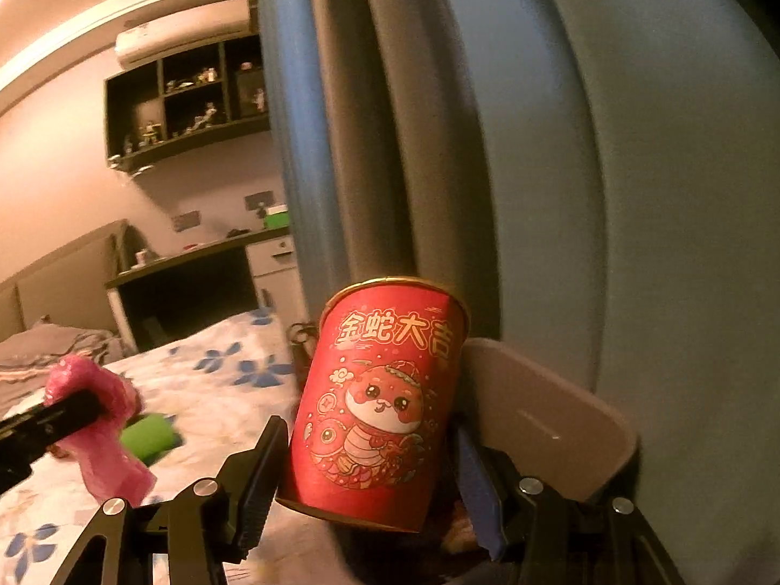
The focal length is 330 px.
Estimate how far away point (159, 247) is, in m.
1.68
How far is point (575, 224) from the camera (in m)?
0.20
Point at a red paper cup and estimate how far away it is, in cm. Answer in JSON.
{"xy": [375, 403], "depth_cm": 10.0}
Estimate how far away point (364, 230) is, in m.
0.35
